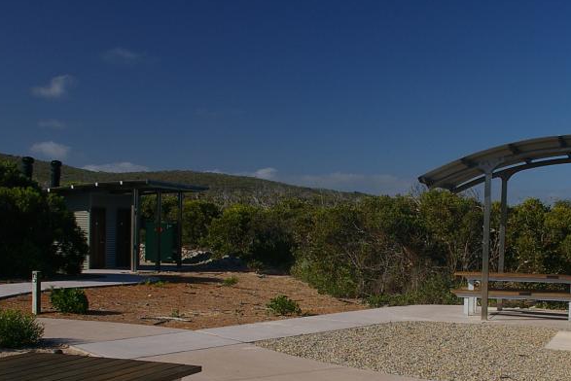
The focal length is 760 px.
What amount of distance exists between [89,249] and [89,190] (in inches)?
84.4

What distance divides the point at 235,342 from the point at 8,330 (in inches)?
108

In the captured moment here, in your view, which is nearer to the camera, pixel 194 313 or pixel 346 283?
pixel 194 313

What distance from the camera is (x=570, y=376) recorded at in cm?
772

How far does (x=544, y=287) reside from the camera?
15665 mm

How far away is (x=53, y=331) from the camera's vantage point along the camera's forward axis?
1087 cm

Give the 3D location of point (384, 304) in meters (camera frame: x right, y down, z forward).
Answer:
(2.18, 2.52, 16.45)

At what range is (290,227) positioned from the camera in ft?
95.6

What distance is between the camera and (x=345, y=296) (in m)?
18.1

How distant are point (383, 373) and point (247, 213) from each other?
22.7 metres

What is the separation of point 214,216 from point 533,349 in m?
25.2

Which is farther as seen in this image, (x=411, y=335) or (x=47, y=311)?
(x=47, y=311)

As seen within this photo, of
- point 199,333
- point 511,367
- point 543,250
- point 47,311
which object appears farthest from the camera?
point 543,250

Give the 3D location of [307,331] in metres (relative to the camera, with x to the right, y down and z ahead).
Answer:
(0.33, 2.10, 11.17)

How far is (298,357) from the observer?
9.04m

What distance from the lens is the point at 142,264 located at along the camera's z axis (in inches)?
1134

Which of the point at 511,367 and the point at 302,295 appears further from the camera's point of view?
the point at 302,295

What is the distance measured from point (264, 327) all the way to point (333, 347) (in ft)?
6.75

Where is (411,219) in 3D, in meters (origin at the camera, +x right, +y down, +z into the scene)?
(2.95, 0.67, 17.52)

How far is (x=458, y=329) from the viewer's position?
11.8m

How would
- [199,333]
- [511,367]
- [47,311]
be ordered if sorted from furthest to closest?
1. [47,311]
2. [199,333]
3. [511,367]

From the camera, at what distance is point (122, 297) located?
1664 centimetres

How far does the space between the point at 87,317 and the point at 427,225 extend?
7981 millimetres
